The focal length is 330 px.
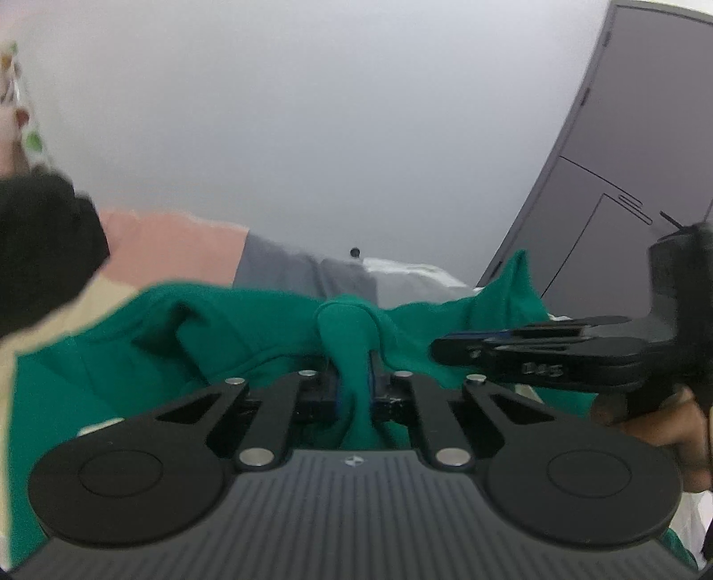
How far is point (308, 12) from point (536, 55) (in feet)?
3.36

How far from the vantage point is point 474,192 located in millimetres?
1461

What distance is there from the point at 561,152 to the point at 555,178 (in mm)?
145

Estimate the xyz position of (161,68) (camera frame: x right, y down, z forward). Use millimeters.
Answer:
(-694, -716, 863)

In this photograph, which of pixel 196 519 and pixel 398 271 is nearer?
pixel 196 519

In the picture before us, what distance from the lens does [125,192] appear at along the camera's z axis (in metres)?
1.07

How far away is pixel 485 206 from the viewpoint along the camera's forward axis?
1526 millimetres

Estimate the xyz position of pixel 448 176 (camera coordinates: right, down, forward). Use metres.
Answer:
(0.407, -0.413, 1.387)

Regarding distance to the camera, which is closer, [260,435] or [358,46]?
[260,435]

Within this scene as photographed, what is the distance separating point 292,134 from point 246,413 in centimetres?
120.7

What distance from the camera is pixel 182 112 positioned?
0.98m

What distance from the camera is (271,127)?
110.7cm

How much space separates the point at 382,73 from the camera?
1071mm

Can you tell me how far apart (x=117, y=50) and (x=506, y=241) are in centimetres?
203.9

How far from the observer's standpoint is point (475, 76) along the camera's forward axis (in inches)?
44.76

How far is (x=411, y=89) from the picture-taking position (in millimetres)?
1127
